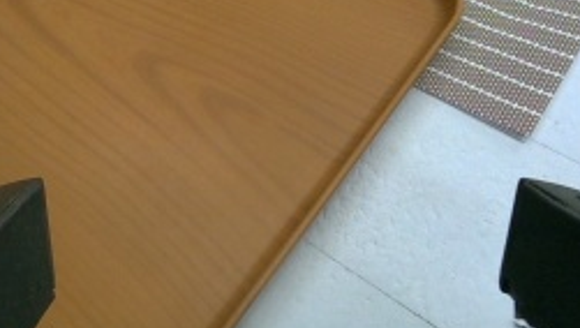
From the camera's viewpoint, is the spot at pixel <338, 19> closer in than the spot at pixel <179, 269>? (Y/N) N
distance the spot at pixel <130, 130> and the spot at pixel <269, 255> 82 millimeters
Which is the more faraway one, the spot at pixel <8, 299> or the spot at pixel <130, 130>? The spot at pixel <130, 130>
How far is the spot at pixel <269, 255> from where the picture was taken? 186 millimeters
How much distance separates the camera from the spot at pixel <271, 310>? 180 millimeters
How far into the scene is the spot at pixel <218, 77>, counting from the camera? 226 millimeters
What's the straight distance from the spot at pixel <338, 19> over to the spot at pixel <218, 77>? 65 millimeters
